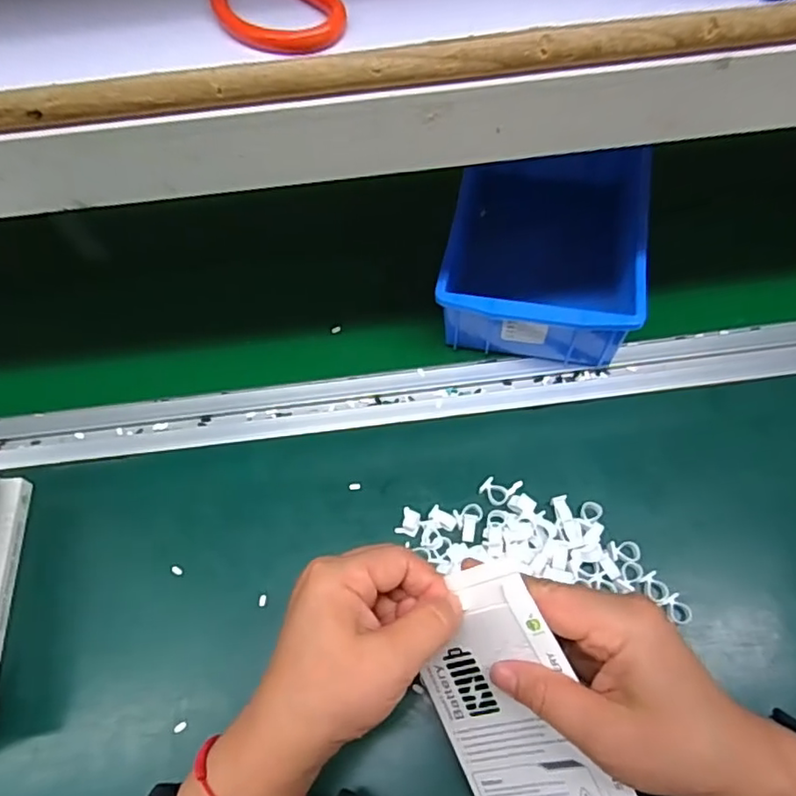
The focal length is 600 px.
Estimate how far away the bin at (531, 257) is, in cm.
44.2
